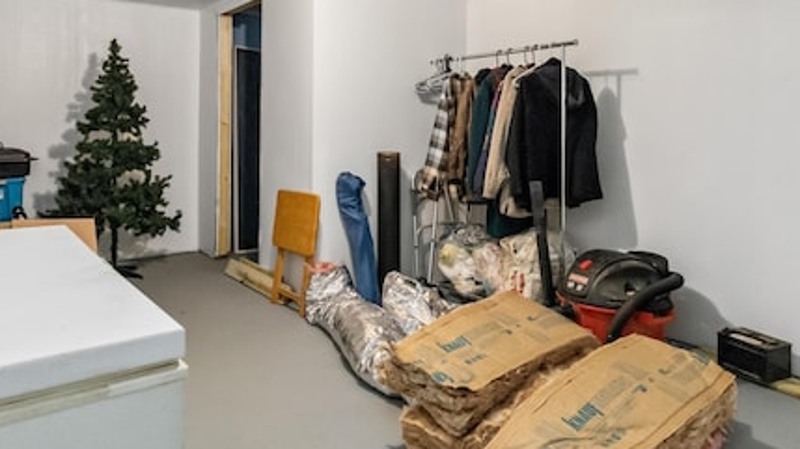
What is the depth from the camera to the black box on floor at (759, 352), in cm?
284.0
